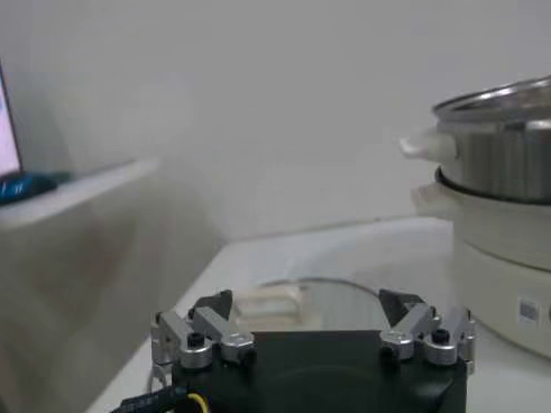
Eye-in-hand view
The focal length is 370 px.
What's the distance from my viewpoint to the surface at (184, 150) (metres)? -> 0.748
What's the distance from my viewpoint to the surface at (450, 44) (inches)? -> 23.7
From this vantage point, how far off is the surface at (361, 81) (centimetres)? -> 64.9
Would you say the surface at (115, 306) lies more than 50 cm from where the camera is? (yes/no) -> yes
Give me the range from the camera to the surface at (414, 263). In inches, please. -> 20.9
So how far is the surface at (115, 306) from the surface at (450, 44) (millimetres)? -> 894
